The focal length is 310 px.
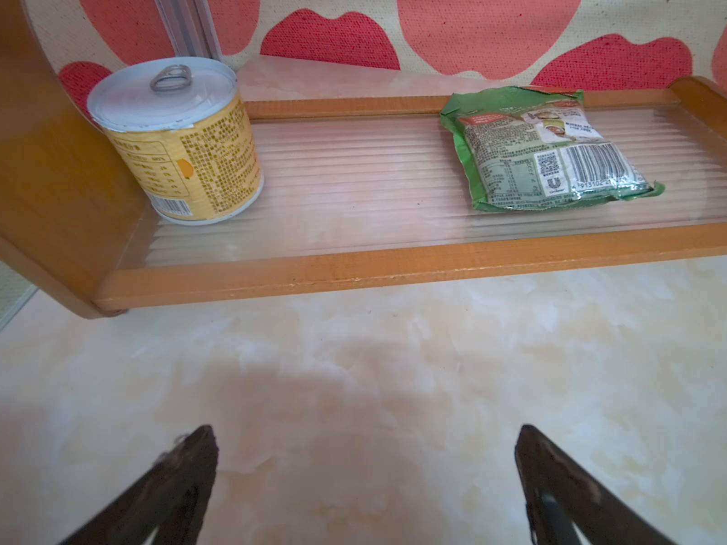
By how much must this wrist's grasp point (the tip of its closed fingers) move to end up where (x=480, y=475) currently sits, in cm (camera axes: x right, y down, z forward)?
(5.1, 3.6, 4.0)

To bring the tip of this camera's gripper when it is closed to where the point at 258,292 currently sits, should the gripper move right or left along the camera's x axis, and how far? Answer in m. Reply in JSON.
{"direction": "left", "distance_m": 0.058}

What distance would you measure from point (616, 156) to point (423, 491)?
218 mm

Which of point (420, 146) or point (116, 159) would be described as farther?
point (420, 146)

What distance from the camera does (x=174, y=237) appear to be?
19.6cm

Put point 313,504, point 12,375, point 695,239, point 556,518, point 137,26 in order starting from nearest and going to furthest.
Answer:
point 556,518, point 313,504, point 12,375, point 695,239, point 137,26

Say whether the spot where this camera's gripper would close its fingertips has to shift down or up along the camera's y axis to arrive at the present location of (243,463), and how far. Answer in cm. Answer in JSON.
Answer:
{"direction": "down", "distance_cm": 3.1}

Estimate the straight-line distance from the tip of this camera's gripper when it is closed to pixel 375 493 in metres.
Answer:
0.054

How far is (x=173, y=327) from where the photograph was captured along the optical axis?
17.3cm

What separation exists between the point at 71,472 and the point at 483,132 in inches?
11.50

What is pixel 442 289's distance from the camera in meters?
0.190

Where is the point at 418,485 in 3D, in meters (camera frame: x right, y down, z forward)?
(0.024, 0.087, 0.134)

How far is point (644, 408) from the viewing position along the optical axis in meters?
0.153

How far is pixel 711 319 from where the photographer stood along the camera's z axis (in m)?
0.182

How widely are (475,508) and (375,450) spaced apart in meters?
0.047

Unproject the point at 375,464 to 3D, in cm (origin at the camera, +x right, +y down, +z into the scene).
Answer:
(0.5, 8.1, 13.8)

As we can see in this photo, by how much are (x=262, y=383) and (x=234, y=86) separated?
0.152 m

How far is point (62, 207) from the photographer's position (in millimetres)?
141

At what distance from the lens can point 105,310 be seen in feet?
0.527

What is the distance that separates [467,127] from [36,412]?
0.301 meters

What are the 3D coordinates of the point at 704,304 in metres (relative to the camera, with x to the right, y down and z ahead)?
(0.214, 0.018, 0.188)

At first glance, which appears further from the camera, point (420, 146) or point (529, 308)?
point (420, 146)

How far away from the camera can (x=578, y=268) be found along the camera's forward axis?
0.181 meters

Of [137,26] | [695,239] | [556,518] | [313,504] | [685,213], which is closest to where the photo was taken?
[556,518]

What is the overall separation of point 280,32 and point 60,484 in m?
0.384

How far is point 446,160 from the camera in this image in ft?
0.827

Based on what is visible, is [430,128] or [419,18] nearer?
[430,128]
